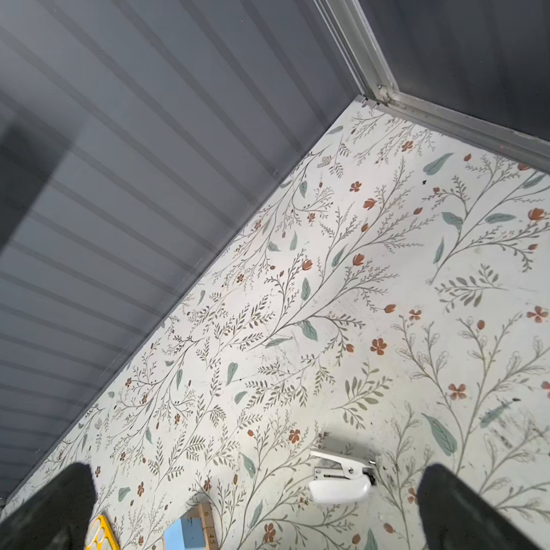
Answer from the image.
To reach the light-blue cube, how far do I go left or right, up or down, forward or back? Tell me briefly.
Estimate: 7.2 cm left, 29.3 cm down and 14.1 cm forward.
